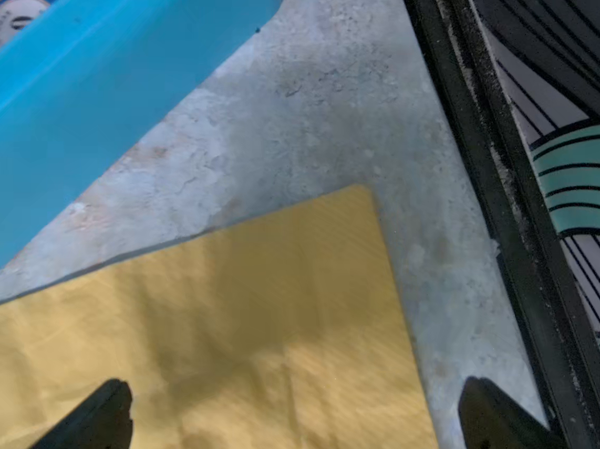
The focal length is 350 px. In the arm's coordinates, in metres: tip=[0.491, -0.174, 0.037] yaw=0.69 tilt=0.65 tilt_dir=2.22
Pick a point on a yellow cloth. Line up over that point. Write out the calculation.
Yellow cloth: at (249, 325)
Where the gripper would land: (286, 368)
Offset right in the picture ≈ -0.014 m
Offset up in the picture ≈ 0.014 m
Picture right, in the arm's axes = (cos(yaw), sin(yaw)) = (cos(0.69), sin(0.69)) = (0.771, 0.637)
Picture up, in the arm's axes = (-sin(yaw), cos(yaw)) = (-0.637, 0.771)
Move = offset right * picture right + offset up * picture up = -0.014 * (0.771, 0.637) + 0.014 * (-0.637, 0.771) = (-0.020, 0.002) m
Target = tip + move = (0.491, -0.174) + (-0.020, 0.002) = (0.471, -0.172) m
Length of the move = sqrt((-0.020)^2 + 0.002^2) = 0.02010 m
Lined up to begin with (within 0.02 m)? 0.02010 >= 0.02, so no
